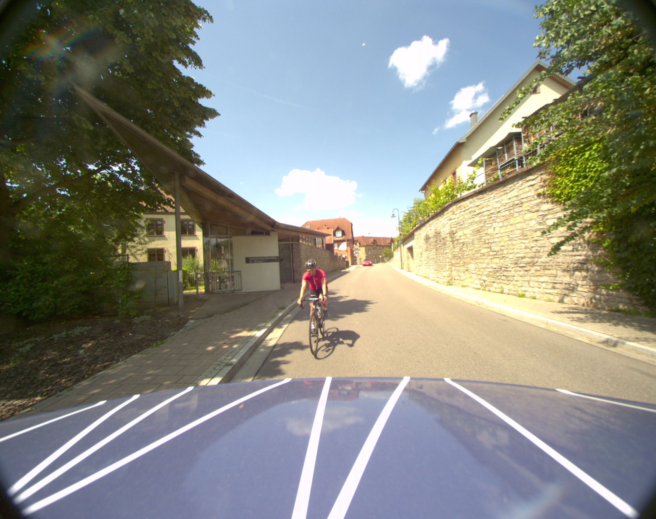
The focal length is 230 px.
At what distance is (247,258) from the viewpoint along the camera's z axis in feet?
39.3

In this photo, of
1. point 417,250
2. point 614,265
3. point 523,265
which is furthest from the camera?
point 417,250

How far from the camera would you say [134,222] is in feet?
35.7

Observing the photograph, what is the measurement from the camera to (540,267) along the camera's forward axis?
22.4 feet

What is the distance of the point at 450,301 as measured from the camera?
28.0ft

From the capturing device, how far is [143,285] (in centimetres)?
840

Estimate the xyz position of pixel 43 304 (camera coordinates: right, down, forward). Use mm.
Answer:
(-6578, 982, 5305)

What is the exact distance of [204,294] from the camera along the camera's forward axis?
1169cm

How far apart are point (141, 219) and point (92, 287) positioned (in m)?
6.28

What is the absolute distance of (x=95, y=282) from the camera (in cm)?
630

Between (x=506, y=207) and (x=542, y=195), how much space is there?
1.19m

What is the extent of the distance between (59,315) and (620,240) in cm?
1274

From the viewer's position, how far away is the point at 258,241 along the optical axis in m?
12.2

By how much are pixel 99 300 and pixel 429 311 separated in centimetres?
996

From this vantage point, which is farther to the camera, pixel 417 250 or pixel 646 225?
pixel 417 250

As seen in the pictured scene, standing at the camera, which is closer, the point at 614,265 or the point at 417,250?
the point at 614,265

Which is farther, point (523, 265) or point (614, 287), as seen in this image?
point (523, 265)

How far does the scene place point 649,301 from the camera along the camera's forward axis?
4.53 metres

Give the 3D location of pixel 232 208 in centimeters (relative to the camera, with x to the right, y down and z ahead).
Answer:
(-366, -201, 871)

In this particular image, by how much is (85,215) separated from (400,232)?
2767cm

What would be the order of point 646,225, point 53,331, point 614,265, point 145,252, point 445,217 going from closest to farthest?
point 646,225
point 614,265
point 53,331
point 445,217
point 145,252

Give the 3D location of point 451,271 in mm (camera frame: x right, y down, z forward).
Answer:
(5868, 471, 11099)

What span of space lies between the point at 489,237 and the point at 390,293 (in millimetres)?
4558
